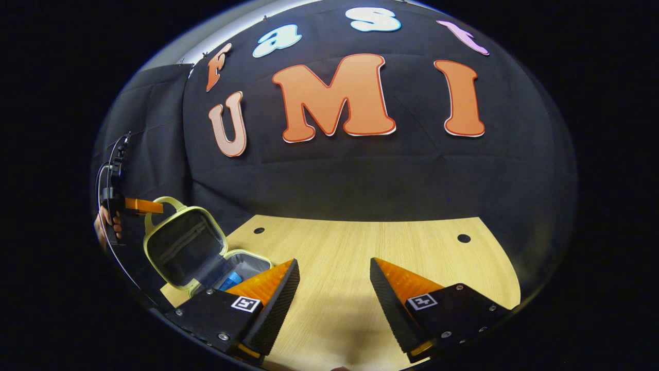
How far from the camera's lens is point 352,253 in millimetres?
490

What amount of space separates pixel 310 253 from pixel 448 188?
0.525m

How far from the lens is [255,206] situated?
75.1 cm

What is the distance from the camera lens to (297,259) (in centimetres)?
48.9

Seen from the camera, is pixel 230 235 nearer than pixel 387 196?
No

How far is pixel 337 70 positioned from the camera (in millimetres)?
357

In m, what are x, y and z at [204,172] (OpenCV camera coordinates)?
(-0.707, -0.116, 0.721)

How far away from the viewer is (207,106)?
1.759ft

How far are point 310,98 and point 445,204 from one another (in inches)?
23.75

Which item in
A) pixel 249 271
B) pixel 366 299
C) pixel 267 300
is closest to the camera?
pixel 267 300

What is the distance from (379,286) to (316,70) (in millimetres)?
565

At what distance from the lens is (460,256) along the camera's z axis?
14.02 inches

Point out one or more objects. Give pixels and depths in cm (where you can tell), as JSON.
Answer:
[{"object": "small suitcase", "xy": [183, 247]}, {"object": "wooden table", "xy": [360, 242], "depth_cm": 53.3}]

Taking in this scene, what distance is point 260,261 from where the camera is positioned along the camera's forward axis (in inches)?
16.56

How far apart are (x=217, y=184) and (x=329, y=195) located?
625mm

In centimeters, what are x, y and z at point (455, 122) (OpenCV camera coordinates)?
(36.0, -22.4, 34.6)

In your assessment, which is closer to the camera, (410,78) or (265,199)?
(410,78)

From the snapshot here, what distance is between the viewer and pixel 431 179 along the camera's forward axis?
0.464m
